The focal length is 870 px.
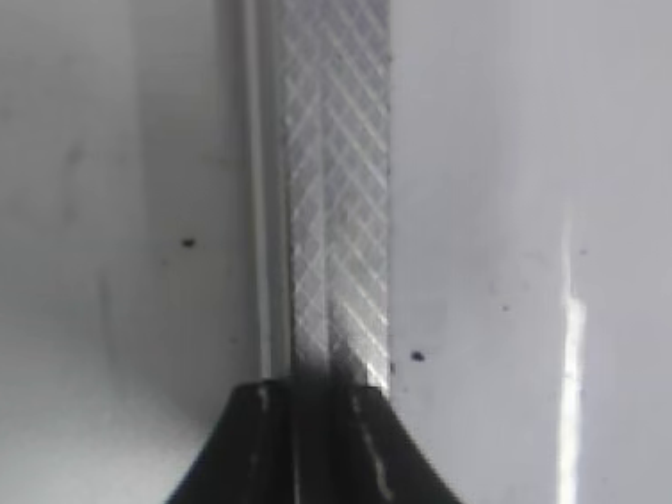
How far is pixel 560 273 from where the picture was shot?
0.134 m

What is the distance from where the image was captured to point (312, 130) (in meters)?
0.111

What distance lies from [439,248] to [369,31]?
33mm

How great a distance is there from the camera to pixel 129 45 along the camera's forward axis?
107 millimetres

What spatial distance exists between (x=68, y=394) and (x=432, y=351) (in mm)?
52

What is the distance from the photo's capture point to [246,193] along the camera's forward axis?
0.116m

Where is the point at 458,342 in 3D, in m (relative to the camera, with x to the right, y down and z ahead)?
(0.018, 0.013, 0.131)

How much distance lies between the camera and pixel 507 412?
0.137 metres

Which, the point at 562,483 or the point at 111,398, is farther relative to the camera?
the point at 562,483

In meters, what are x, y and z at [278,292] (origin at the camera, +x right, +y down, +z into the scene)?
(-0.008, 0.006, 0.118)

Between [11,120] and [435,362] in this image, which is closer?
[11,120]

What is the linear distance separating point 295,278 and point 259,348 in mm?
13

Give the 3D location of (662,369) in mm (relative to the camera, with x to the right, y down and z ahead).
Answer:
(52, 19, 145)

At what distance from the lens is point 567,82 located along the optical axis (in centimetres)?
12.6

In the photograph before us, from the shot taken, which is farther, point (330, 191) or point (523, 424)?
point (523, 424)

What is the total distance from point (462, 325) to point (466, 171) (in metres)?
0.023

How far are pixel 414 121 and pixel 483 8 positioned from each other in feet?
0.060

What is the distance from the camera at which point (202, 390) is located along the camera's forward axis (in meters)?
0.121

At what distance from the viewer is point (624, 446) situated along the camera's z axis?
14.7 centimetres

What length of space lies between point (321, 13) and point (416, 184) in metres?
0.027

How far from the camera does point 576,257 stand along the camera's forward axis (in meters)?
0.134
